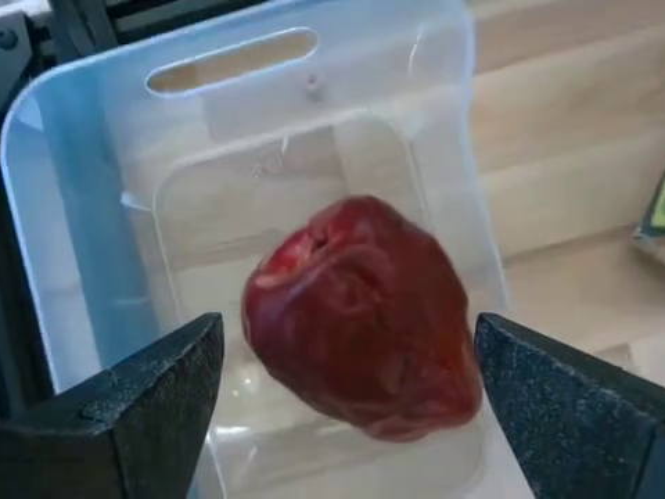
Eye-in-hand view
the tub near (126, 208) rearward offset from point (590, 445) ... 0.134 m
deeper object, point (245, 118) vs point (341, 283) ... point (245, 118)
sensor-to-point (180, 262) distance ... 0.206 m
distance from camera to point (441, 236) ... 0.203 m
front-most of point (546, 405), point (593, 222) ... point (546, 405)
